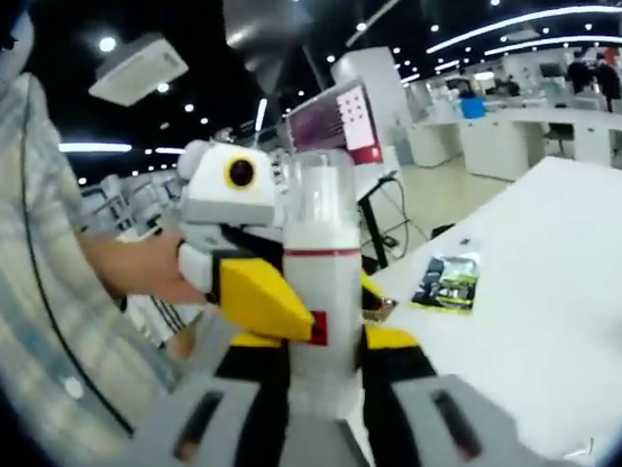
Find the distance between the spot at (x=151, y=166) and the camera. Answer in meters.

The depth is 4.474 m.

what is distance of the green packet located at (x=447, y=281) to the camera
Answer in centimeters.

37.9 cm or so.

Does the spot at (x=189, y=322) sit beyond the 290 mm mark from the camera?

Yep

